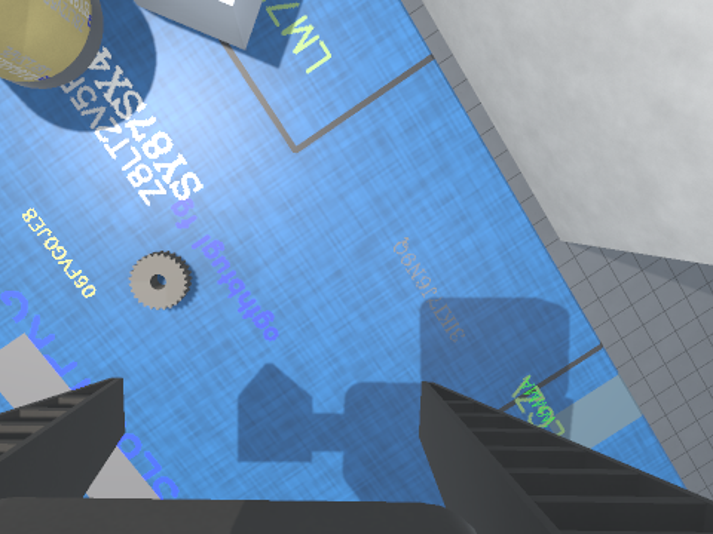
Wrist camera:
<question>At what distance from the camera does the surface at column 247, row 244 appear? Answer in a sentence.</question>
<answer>The depth is 0.252 metres.</answer>
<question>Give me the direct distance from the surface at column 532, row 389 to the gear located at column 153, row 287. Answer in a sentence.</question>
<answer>It's about 0.227 metres.</answer>
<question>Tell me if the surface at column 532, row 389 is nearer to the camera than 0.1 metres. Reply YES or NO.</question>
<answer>NO.</answer>
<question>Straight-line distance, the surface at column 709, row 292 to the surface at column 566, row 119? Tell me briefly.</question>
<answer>roughly 0.628 metres</answer>
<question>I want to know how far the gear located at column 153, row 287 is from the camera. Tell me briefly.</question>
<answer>Approximately 0.237 metres.</answer>
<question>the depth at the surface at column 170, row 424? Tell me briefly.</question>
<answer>About 0.261 metres from the camera.</answer>
